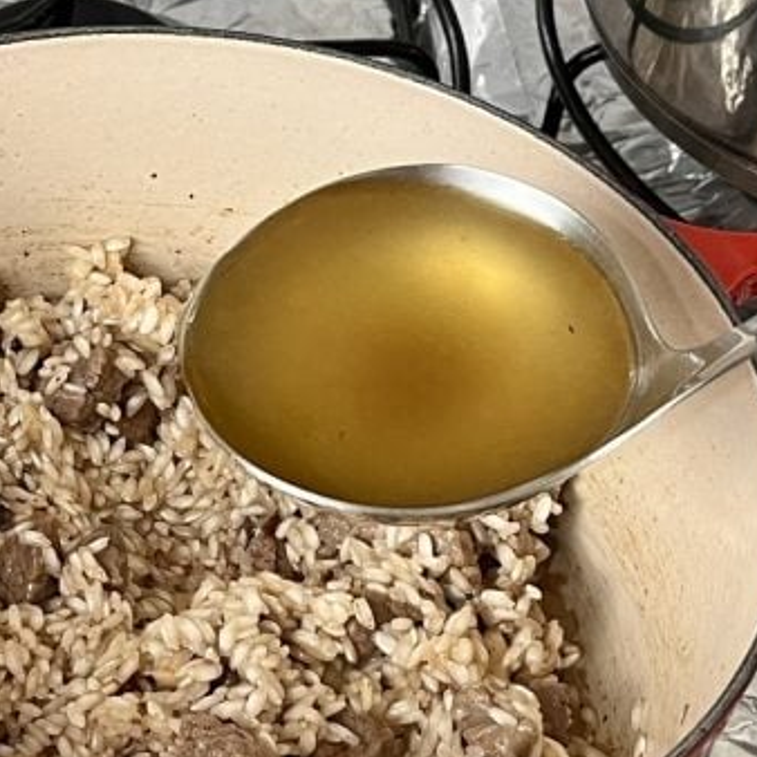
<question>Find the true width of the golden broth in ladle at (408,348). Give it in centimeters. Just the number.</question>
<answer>9.3</answer>
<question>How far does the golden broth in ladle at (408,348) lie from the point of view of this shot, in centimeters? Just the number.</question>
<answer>52.9</answer>
